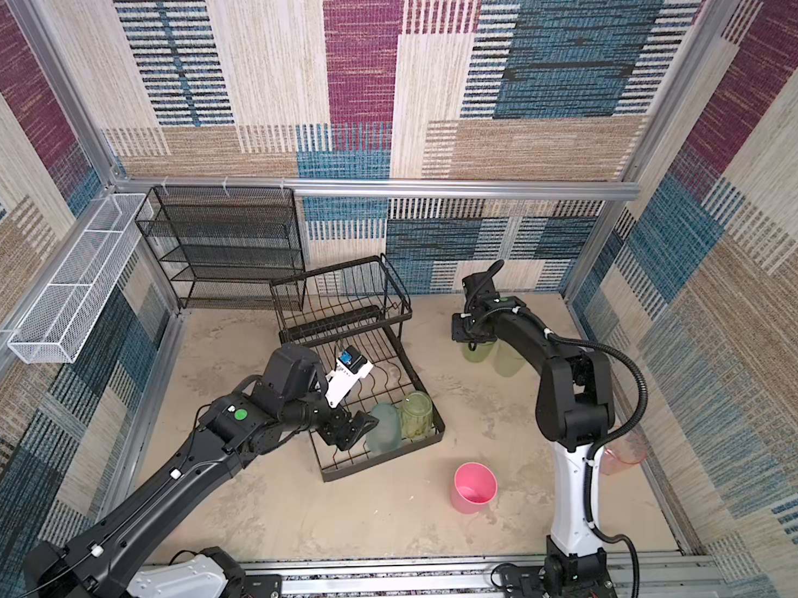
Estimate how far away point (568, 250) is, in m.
1.164
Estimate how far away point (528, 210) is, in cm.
106.5
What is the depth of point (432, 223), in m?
1.093
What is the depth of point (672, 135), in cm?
85.8
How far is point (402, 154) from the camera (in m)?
0.935
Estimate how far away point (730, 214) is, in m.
0.724
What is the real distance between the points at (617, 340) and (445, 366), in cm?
44.8
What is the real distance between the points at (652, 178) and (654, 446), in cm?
60.3
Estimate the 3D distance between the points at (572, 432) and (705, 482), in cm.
43.8
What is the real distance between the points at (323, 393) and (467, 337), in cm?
45.4
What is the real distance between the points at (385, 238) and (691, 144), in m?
0.668
